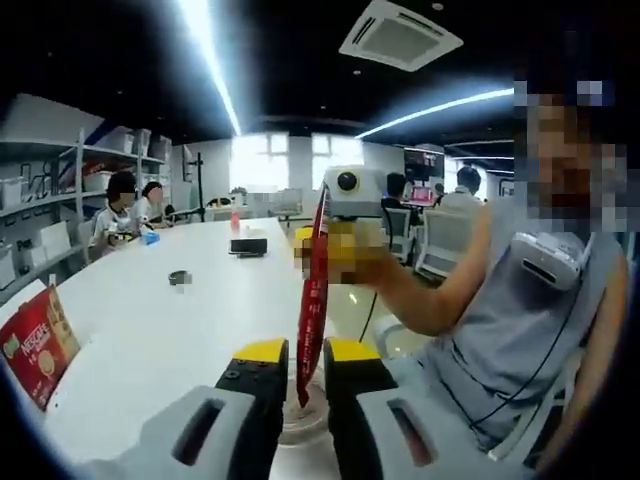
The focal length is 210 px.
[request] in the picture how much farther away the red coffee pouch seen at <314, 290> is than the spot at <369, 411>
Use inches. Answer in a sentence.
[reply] It's 3.1 in deeper.
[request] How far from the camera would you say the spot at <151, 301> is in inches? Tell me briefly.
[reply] Close to 18.7 in.
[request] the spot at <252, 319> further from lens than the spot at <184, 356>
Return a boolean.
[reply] true
